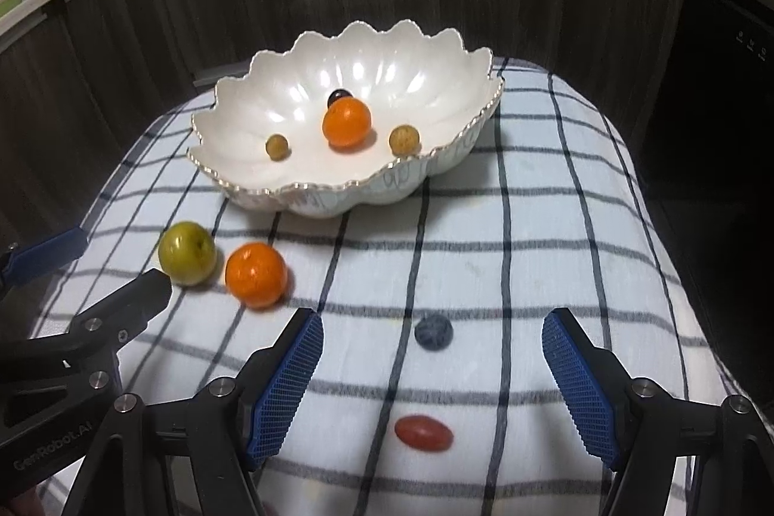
Prompt: How far is the tangerine at pixel (256, 274) from me, looking through this camera? In centimeters, please. Roughly is fine.
Response: 21

Prompt: Nearer to camera: the green fruit at pixel (187, 247), or the white scalloped bowl at pixel (419, 80)?
Response: green fruit

Prompt: Determine the physical width of the dark round fruit at pixel (432, 333). In centimeters, please. Roughly is fine.
Response: 2

Prompt: For this image, determine the depth of the dark round fruit at pixel (432, 333). In centimeters, please. Roughly is fine.
Response: 20

Prompt: Find the distance between the green fruit at pixel (187, 247) and the tangerine at pixel (256, 274). In centimeters, please. Roughly is fine.
Response: 7

